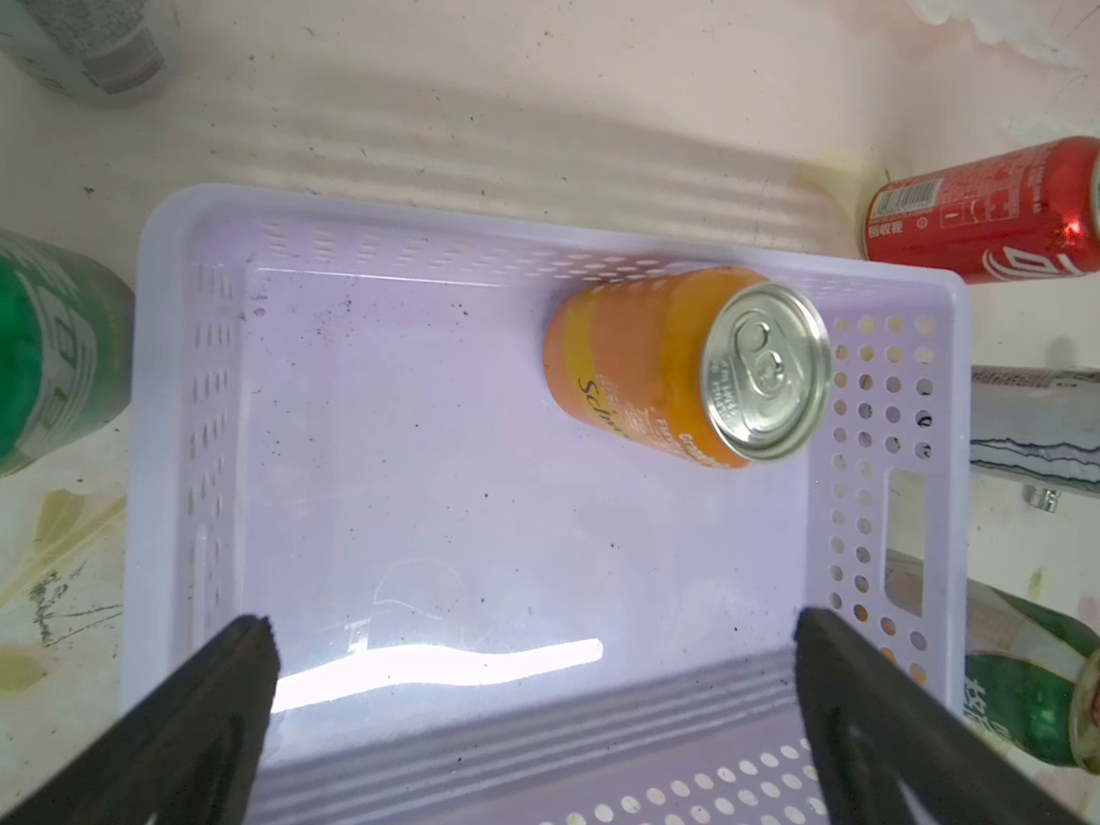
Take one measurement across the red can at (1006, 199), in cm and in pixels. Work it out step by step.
True size ≈ 6.1 cm
Edge pixels: (1001, 155), (1016, 279)
Apparent size = √((1016 − 1001)² + (279 − 155)²) = 125 px
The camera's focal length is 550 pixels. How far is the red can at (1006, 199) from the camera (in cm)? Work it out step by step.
Depth = focal length × true size / apparent size = 550 × 6.1 / 125 = 26.8 cm
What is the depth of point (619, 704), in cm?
28.6
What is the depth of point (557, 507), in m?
0.272
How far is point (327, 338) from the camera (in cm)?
23.2
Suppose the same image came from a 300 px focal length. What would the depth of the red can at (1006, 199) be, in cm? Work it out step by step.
Depth = focal length × true size / apparent size = 300 × 6.1 / 125 = 14.6 cm
